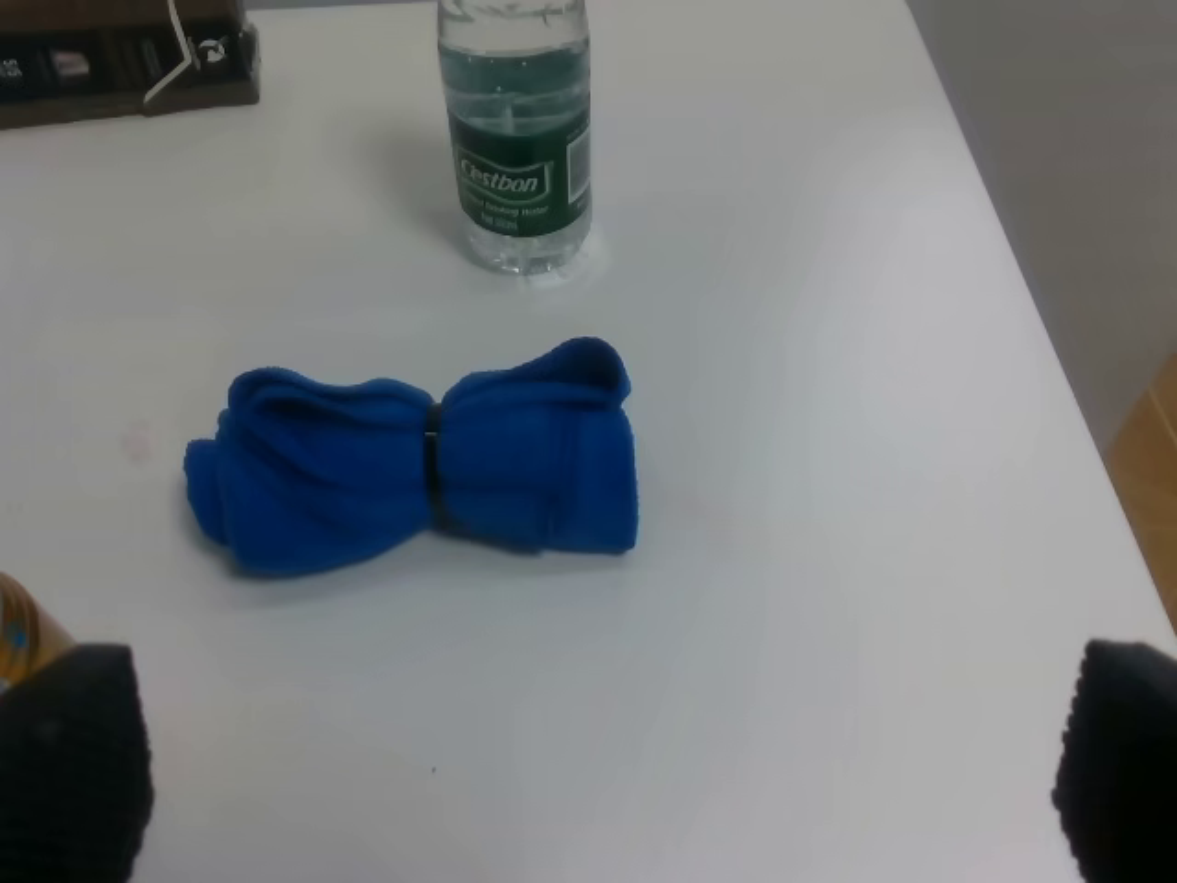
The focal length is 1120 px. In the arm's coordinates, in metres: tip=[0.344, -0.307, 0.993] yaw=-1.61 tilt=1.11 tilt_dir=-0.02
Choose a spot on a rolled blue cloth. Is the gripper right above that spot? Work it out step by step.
Rolled blue cloth: pixel (423, 475)
Spot straight below the gripper: below the picture
Offset right in the picture ≈ -0.061 m
Offset up in the picture ≈ 0.197 m
Picture right, in the arm's axes = (cos(yaw), sin(yaw)) = (cos(-1.61), sin(-1.61)) = (-0.039, -0.999)
Picture up, in the arm's axes = (-sin(yaw), cos(yaw)) = (0.999, -0.039)
Move = offset right * picture right + offset up * picture up = -0.061 * (-0.039, -0.999) + 0.197 * (0.999, -0.039) = (0.199, 0.053) m
Goal = tip + move = (0.344, -0.307) + (0.199, 0.053) = (0.543, -0.254) m
Length of the move = sqrt(0.199^2 + 0.053^2) = 0.206 m
Lined up (within 0.02 m)? 0.206 >= 0.02, so no
